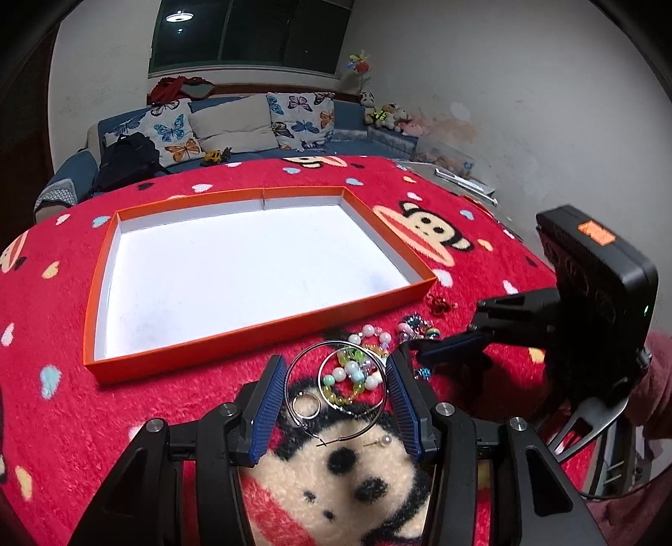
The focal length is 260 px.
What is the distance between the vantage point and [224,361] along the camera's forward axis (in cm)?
16.4

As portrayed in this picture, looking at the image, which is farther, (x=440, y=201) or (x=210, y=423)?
(x=440, y=201)

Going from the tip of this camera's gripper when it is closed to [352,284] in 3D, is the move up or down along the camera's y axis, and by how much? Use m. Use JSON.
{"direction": "up", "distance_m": 0.042}

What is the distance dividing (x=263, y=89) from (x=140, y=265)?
90.55 inches

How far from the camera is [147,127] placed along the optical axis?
97.2cm

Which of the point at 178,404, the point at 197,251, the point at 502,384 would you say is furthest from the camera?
the point at 197,251

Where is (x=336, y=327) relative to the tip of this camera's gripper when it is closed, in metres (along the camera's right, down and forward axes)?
(0.000, -0.006, 0.078)

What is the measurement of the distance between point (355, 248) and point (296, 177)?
203 mm

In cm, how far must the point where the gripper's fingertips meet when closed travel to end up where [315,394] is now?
4.9

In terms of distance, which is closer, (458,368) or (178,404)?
(178,404)

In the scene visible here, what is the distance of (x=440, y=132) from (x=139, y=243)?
7.500ft

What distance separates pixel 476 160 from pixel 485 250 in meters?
1.813

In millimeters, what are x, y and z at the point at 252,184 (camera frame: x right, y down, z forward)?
(-129, -163, 352)

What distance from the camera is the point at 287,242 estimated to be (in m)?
0.268

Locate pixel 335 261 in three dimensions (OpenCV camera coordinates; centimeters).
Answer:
(-0.2, -3.2, 26.6)

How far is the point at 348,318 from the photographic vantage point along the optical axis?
210 millimetres

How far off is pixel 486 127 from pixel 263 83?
2017 millimetres

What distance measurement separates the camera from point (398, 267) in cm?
28.3

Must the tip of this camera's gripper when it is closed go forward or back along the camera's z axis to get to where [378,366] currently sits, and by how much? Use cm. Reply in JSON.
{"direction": "forward", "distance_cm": 4.6}

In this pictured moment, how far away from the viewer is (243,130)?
4.607ft

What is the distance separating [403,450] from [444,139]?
2.292m

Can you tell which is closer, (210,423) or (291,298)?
(210,423)

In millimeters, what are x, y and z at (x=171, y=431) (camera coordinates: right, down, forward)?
(-56, 47, 65)

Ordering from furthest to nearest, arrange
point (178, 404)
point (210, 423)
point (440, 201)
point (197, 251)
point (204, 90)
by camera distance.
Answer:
point (204, 90) → point (440, 201) → point (197, 251) → point (178, 404) → point (210, 423)

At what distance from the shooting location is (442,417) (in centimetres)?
7.4

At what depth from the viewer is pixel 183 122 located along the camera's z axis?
1.126 m

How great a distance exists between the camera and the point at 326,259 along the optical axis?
0.264 metres
